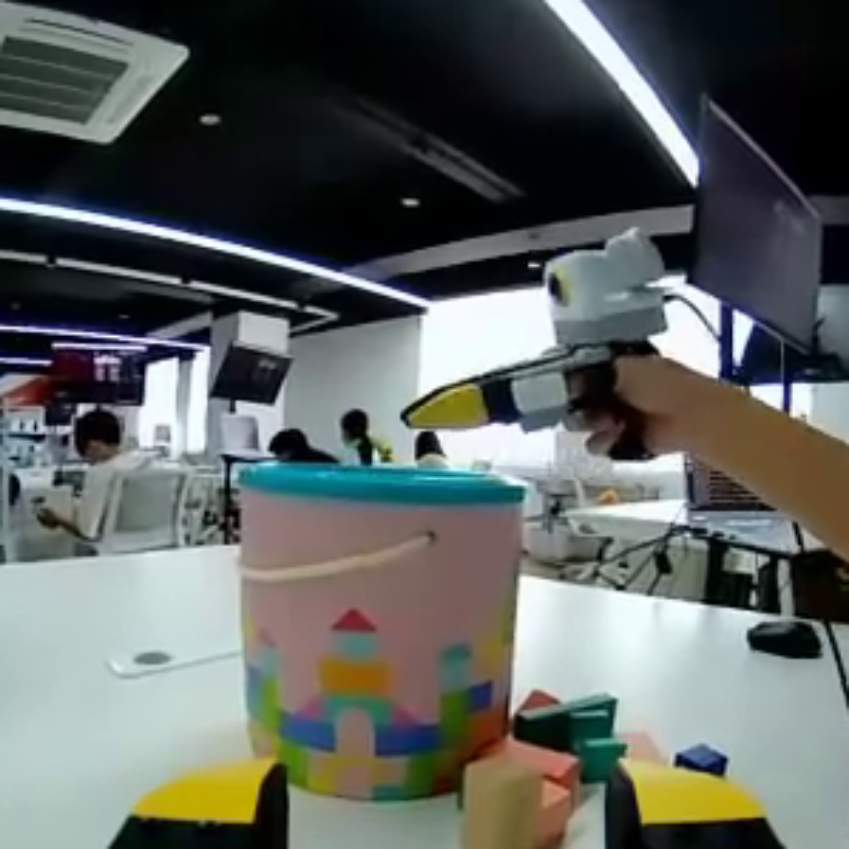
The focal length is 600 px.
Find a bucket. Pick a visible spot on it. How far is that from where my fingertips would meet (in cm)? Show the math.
Where the fingertips would meet: pixel (420, 738), depth ≈ 12.4 cm
Bucket: pixel (376, 569), depth ≈ 32.9 cm
Forward = object depth − fingertip depth = 32.9 − 12.4 = 20.5 cm
Right of the fingertips ≈ -2.8 cm
Down from the fingertips ≈ -1.7 cm
Distance = √(forward² + right² + down²) = √(20.5² + (-2.8)² + (-1.7)²) = 20.8 cm
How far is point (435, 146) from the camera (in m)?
3.26
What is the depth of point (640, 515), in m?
2.39
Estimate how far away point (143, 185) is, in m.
3.44
